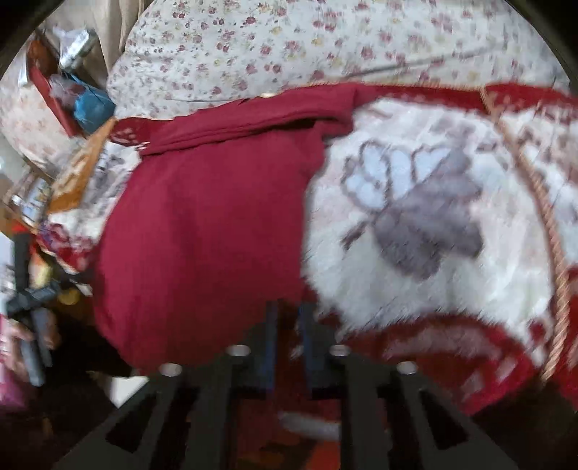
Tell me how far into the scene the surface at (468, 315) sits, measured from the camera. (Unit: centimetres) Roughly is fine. Somewhere near 10 centimetres.
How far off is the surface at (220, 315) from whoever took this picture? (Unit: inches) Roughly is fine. Approximately 6 inches.
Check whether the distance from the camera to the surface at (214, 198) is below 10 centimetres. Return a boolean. False
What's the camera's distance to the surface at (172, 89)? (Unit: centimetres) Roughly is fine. Depth: 47 centimetres.
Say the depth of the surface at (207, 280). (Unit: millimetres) It's 172 millimetres away.
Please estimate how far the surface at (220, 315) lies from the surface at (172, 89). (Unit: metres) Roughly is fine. Approximately 0.68 metres.
